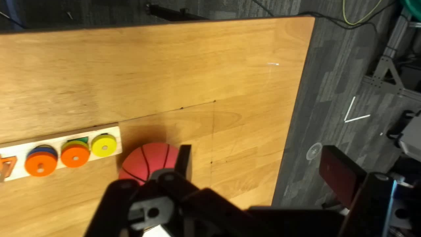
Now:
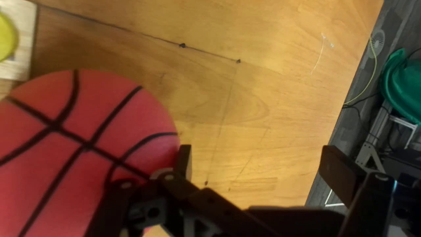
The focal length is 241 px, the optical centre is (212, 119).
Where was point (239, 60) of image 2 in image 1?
[215, 100]
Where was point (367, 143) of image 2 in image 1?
[384, 56]
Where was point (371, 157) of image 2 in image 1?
[388, 71]
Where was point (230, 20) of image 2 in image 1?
[204, 85]
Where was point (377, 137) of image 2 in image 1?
[394, 49]
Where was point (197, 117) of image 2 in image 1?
[198, 134]
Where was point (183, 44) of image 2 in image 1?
[182, 107]
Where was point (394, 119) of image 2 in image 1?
[415, 25]
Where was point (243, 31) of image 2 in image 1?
[213, 86]
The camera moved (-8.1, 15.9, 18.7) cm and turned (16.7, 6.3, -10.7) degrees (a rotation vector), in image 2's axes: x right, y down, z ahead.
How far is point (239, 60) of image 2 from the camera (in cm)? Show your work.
In image 1: (215, 100)
Lens distortion: small
Without the rotation = (215, 100) rotated by (-16.7, -6.3, 10.7) degrees = (185, 169)
Shift in y = 169 - 60 = 109 px
Pixels from centre = 169 - 119 = 50 px
Depth = (focal length * move down - pixels from centre * move ahead) / shift = (241 * 15.9 - 50 * 18.7) / 109 = (3831.9 - 935) / 109 = 2896.9 / 109 = 26.6 cm
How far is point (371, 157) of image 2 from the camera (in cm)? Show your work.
In image 1: (388, 71)
Lens distortion: small
Without the rotation = (388, 71) rotated by (-16.7, -6.3, 10.7) degrees = (350, 171)
Shift in x = 350 - 371 = -21 px
Pixels from centre = 350 - 212 = 138 px
Depth = (focal length * move right - pixels from centre * move ahead) / shift = (241 * (-8.1) - 138 * 18.7) / (-21) = (-1952.1 - 2580.6) / (-21) = -4532.7 / (-21) = 215.8 cm
